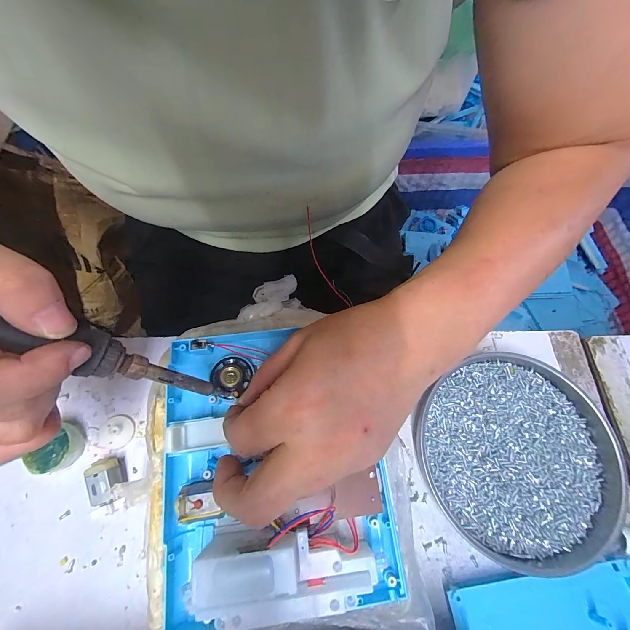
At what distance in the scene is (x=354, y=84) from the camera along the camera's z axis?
162 millimetres

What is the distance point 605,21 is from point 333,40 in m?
0.170

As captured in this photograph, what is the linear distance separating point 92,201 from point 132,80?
47.0 centimetres

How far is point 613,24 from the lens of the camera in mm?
179

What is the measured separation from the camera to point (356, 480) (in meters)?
0.184

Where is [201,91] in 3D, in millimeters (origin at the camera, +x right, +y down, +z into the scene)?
(-57, -111, 154)

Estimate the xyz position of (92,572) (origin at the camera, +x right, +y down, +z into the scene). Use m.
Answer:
(-0.147, 0.170, 0.195)

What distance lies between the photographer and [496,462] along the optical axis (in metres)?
0.219

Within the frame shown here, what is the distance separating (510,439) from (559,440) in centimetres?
3.4

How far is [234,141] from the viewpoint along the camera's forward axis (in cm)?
17.1

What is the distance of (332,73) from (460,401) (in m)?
0.229

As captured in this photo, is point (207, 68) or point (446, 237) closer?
point (207, 68)

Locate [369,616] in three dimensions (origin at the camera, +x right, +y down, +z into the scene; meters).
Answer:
(0.030, 0.167, 0.161)

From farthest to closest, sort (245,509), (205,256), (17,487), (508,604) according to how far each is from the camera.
1. (205,256)
2. (17,487)
3. (508,604)
4. (245,509)

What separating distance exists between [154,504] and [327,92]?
0.251 meters

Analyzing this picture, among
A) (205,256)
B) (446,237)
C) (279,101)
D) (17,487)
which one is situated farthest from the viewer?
(446,237)

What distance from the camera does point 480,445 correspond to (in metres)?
0.222

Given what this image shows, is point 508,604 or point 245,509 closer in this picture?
point 245,509

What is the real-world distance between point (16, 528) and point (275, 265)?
31.0 centimetres

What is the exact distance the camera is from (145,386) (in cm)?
24.2

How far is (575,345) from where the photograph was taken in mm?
258

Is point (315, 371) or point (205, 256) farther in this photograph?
point (205, 256)

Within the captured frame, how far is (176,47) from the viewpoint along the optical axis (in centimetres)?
14.2
